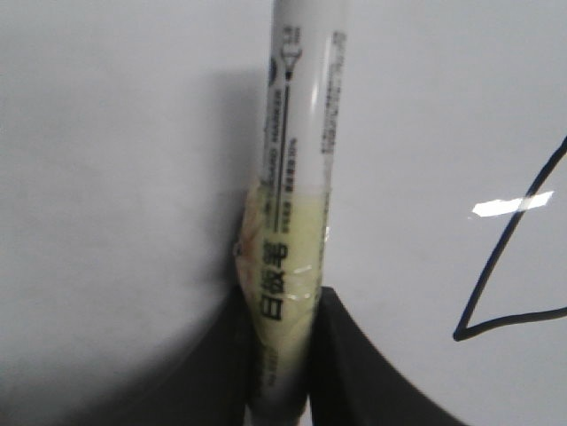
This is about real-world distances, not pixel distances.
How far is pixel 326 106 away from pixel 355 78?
0.138ft

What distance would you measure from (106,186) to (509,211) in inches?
4.99

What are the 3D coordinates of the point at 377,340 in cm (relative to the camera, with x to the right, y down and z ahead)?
(3.0, 4.6, 13.8)

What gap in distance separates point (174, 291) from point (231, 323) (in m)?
0.036

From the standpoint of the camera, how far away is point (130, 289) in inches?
4.65

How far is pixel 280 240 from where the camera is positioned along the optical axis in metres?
0.098

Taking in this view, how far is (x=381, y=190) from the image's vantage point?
135mm

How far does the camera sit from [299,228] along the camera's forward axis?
9.7cm

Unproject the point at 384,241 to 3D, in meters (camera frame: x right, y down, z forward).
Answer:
(0.031, 0.014, 0.137)

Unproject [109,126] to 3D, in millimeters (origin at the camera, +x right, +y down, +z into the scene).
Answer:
(-45, -18, 114)

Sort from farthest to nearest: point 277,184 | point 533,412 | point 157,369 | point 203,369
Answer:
point 533,412, point 157,369, point 277,184, point 203,369

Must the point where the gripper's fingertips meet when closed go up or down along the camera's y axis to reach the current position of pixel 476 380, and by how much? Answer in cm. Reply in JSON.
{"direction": "down", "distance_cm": 2.9}

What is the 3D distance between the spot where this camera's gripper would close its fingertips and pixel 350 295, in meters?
0.028

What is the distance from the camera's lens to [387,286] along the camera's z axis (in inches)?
5.43

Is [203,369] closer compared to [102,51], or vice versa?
[203,369]

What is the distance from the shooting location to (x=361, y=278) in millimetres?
135

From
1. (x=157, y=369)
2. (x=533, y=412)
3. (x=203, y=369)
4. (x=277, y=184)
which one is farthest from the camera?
(x=533, y=412)

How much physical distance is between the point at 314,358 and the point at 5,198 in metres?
0.084

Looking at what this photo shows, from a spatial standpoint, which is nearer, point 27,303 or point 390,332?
point 27,303

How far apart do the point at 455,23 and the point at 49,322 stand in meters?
0.145

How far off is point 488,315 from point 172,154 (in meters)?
0.115

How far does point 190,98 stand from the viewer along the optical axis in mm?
118

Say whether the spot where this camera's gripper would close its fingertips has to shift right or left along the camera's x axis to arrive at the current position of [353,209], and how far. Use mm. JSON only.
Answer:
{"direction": "right", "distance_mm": 21}

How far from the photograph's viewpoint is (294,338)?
0.335 ft

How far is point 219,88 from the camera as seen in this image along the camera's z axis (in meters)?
0.120

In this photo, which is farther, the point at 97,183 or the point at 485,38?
the point at 485,38

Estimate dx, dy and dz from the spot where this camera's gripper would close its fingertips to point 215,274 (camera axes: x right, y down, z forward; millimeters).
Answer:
(-19, -11, 7)
